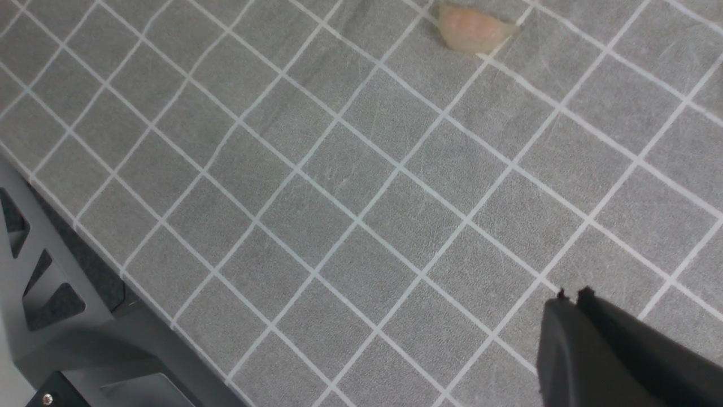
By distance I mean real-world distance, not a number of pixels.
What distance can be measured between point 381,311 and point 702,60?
0.214 metres

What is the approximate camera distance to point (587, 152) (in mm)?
272

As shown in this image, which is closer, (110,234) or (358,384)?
(358,384)

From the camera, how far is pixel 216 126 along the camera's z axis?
32.0 centimetres

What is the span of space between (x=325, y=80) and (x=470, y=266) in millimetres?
139

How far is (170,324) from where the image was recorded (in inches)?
12.01

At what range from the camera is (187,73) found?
1.082 feet

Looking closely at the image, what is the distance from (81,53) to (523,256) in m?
0.318

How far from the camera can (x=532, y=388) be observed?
0.259 metres

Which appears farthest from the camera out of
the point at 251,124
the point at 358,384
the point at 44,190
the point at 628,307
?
the point at 44,190

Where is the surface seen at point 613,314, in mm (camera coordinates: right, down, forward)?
(47, 19, 99)

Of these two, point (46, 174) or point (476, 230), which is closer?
point (476, 230)

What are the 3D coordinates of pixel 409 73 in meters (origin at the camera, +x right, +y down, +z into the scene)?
(0.022, -0.082, 0.299)

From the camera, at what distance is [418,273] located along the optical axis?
0.280 meters

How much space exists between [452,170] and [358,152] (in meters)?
0.056

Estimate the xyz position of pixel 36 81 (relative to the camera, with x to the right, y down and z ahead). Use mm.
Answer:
(-231, -91, 355)

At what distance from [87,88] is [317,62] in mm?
161

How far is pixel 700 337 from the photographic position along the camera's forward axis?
0.248 metres

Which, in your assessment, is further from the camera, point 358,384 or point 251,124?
point 251,124

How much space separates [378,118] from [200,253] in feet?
0.439

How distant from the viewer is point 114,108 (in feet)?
1.109

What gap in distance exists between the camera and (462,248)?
0.278 meters

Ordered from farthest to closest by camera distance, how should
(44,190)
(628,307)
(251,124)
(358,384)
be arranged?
(44,190) → (251,124) → (358,384) → (628,307)
